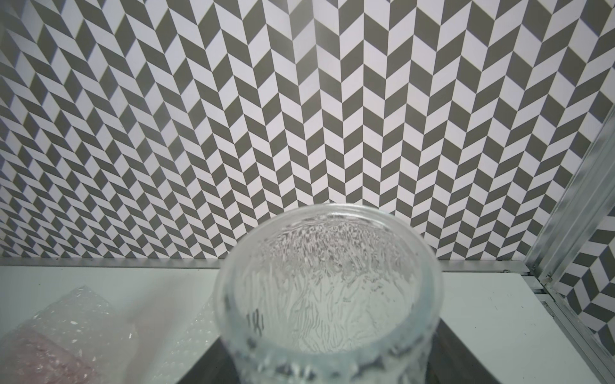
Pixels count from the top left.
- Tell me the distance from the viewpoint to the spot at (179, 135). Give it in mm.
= 302
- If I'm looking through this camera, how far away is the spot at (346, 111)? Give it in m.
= 0.270
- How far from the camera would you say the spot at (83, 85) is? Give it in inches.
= 10.9
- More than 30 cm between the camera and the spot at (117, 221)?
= Yep.
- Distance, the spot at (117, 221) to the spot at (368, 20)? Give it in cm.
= 49.7
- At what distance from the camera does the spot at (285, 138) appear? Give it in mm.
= 292
